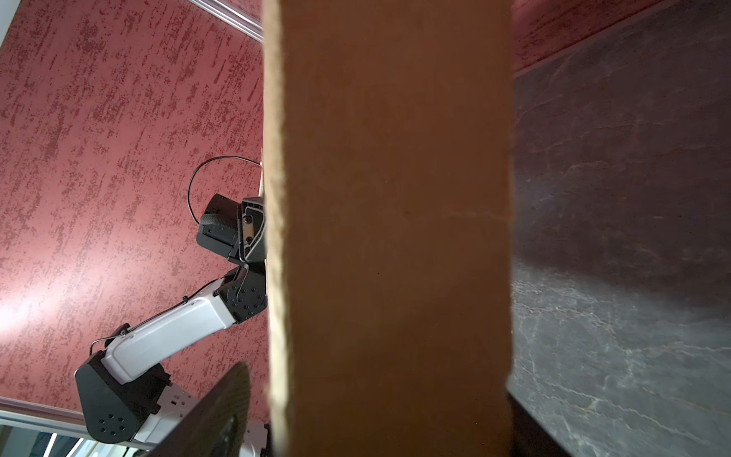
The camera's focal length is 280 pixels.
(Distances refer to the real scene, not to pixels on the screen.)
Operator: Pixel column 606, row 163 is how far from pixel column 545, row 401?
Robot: Approx. 22.5 cm.
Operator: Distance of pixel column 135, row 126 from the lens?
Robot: Approx. 63.8 cm.
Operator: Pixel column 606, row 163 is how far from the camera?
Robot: Approx. 29.6 cm.
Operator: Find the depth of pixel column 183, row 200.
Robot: Approx. 69.2 cm.
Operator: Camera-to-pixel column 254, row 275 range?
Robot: Approx. 38.1 cm.
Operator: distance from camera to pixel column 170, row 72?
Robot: Approx. 64.7 cm.
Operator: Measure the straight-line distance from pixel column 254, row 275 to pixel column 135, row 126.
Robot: Approx. 55.6 cm.
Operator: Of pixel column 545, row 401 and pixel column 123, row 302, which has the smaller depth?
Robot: Pixel column 545, row 401.
